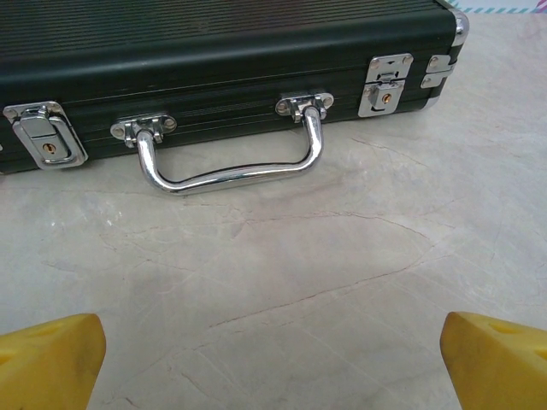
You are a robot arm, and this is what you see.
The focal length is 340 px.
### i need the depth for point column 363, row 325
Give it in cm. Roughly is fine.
15 centimetres

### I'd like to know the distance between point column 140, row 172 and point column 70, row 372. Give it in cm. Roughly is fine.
14 centimetres

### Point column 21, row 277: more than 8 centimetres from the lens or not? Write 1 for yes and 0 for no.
1

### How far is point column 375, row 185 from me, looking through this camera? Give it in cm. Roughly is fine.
20 centimetres

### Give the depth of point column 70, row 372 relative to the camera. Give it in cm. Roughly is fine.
8 centimetres

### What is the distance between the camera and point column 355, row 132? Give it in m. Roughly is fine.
0.23 metres

